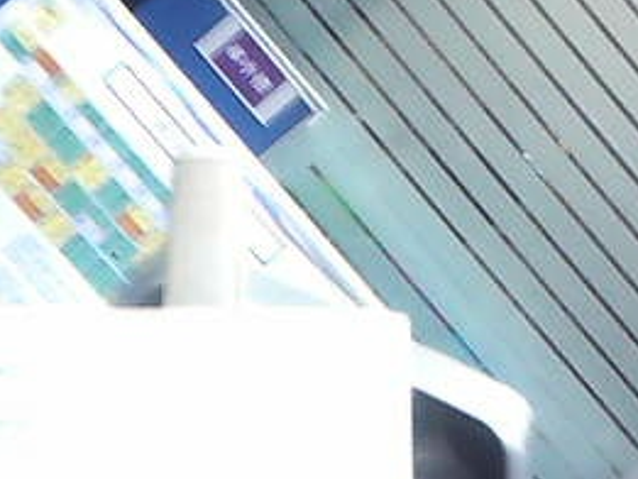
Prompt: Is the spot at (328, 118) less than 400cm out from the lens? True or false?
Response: true

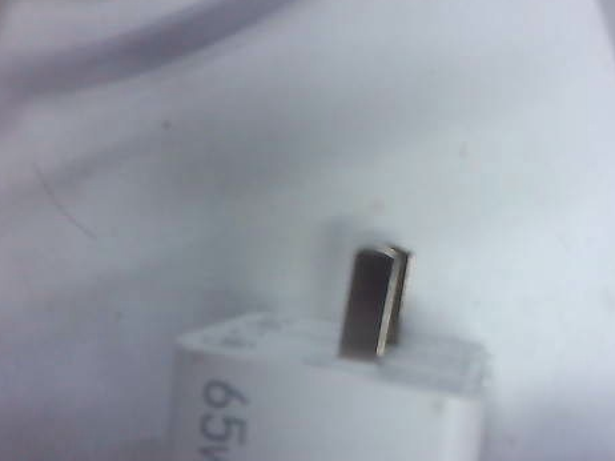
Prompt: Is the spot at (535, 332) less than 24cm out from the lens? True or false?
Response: true

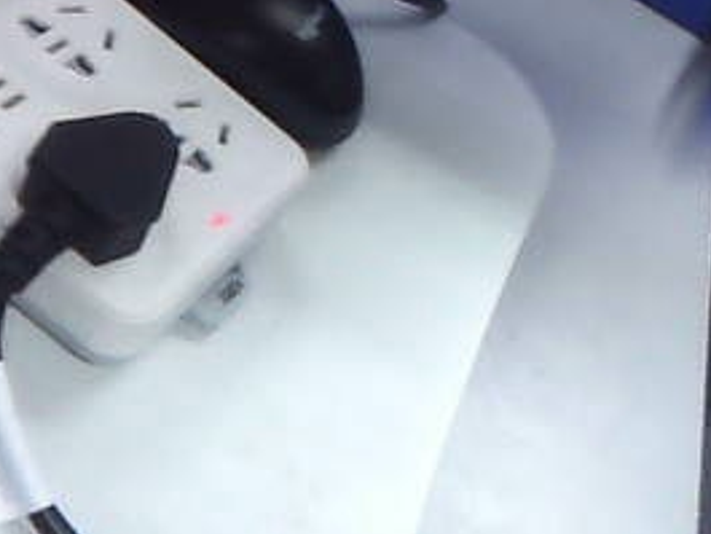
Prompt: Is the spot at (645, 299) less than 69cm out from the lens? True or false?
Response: true

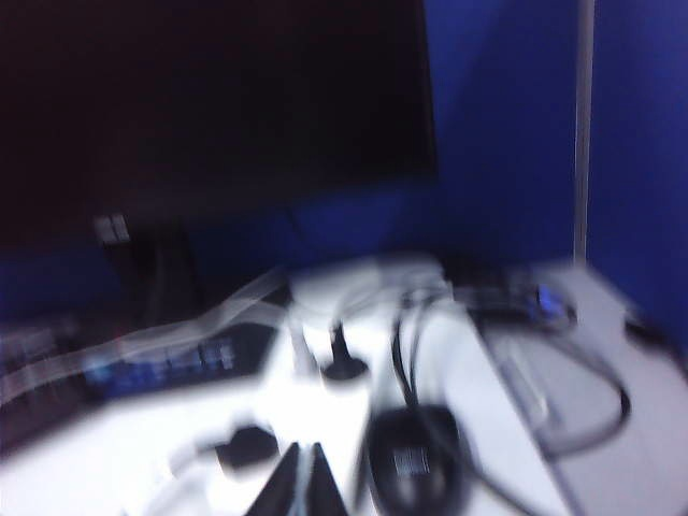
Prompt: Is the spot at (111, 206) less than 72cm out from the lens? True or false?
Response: true

